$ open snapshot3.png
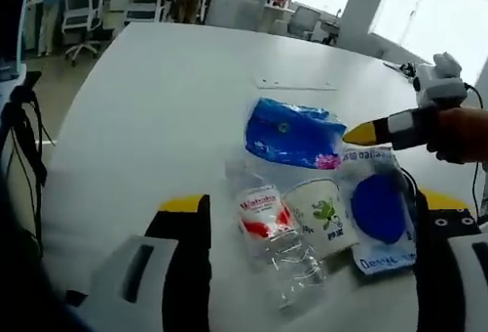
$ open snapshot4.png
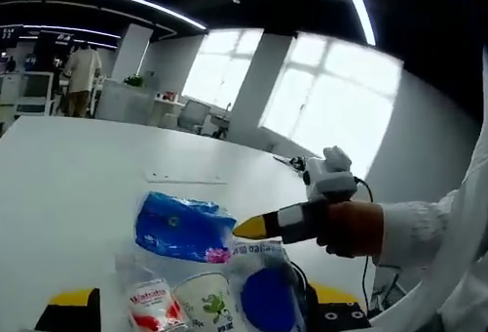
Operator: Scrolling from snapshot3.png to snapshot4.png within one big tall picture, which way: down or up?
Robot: up
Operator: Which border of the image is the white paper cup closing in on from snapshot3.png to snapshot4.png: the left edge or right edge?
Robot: left edge
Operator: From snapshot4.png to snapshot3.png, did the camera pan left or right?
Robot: left
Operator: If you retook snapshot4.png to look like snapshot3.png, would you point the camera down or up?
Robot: down
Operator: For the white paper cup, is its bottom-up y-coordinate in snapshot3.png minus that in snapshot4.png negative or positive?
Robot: positive
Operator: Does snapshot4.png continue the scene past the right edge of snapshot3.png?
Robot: yes
